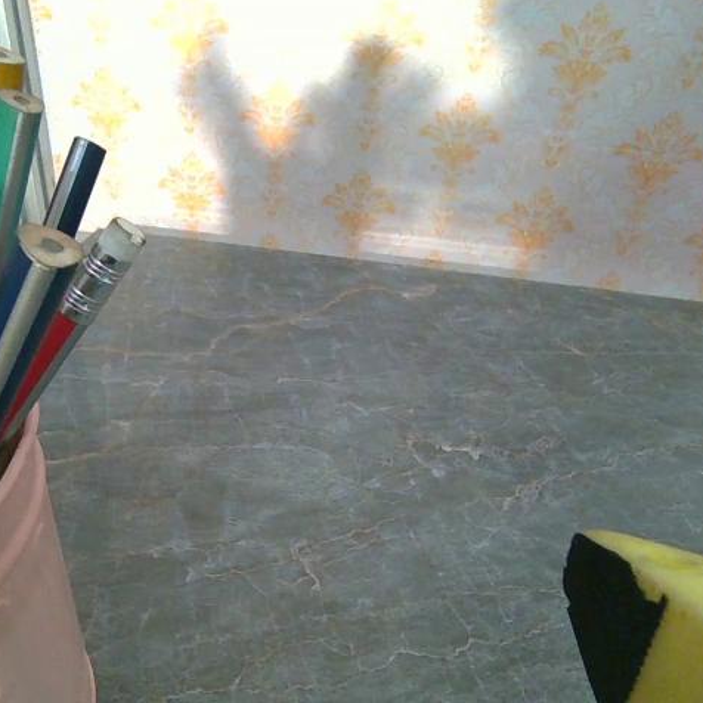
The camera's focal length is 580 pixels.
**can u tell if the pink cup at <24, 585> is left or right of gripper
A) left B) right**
A

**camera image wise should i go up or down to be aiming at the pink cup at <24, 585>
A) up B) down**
B

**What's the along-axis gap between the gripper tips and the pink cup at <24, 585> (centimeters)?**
1.6 centimetres

